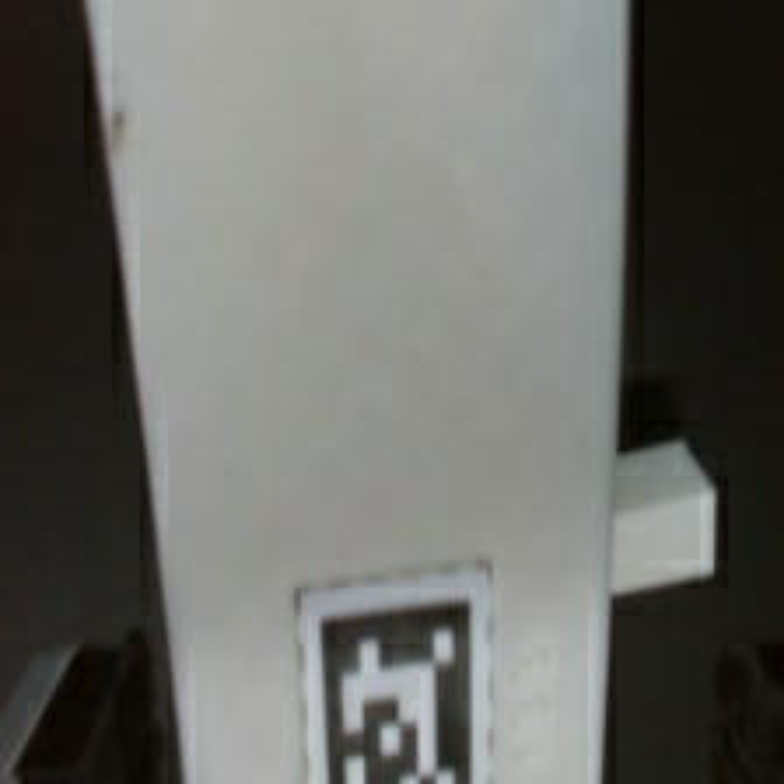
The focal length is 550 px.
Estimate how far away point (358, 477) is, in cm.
6.8
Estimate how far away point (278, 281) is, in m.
0.06
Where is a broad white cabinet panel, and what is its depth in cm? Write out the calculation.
Position in the image: (369, 316)
Edges: (141, 391), (617, 391)
Size in pixels = 617 - 141 = 476 px
Actual size ≈ 5.8 cm
Distance from the camera = focal length * actual size / size in pixels = 550 * 5.8 / 476 = 6.7 cm
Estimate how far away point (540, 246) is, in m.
0.06
